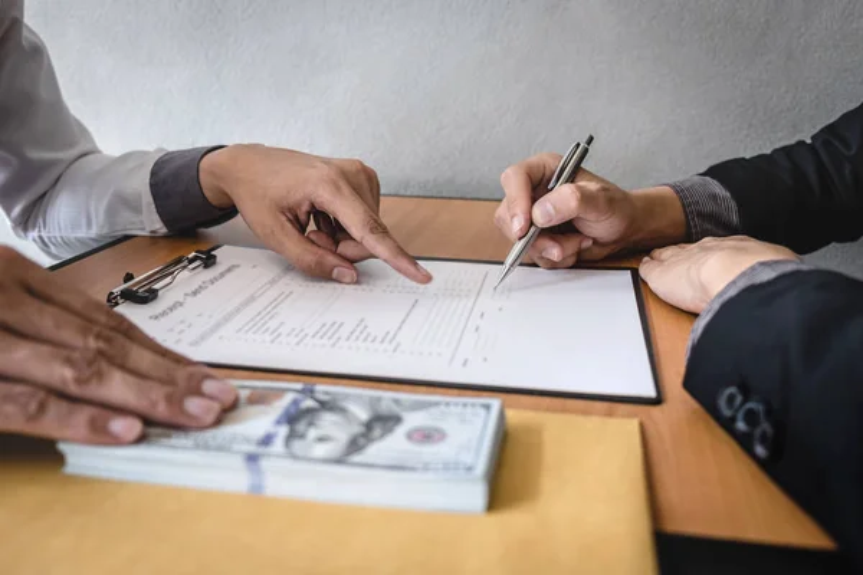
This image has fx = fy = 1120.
[request] How long is the white document near (410, 324) in actual size?
[reply] 10.3 inches
[request] What is the direct line distance between the white document near (410, 324) and the metal clipboard clip near (158, 278)?
[reply] 5.9 inches
[request] So how long's the hundred dollar bill near (322, 446)?
[reply] 6.6 inches
[request] What is the length of the clipboard near (210, 258) at its widest or tallest, whichever is longer?
[reply] 11.8 inches
